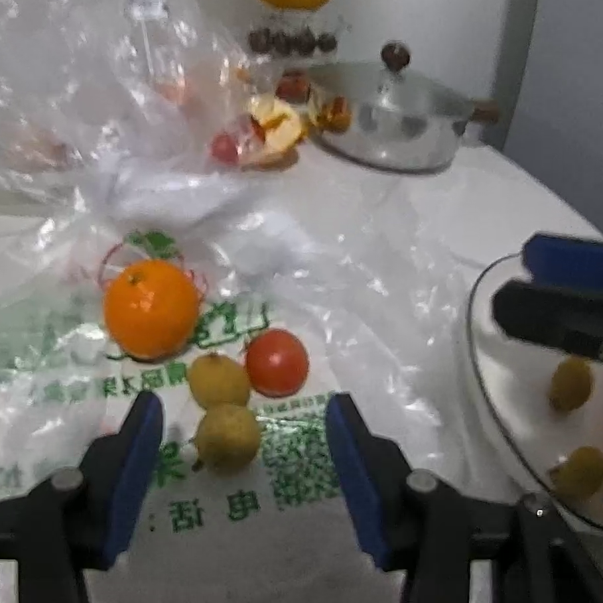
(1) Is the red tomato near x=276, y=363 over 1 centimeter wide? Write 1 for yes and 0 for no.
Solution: 1
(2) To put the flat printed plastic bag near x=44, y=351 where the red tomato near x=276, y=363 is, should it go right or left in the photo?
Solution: right
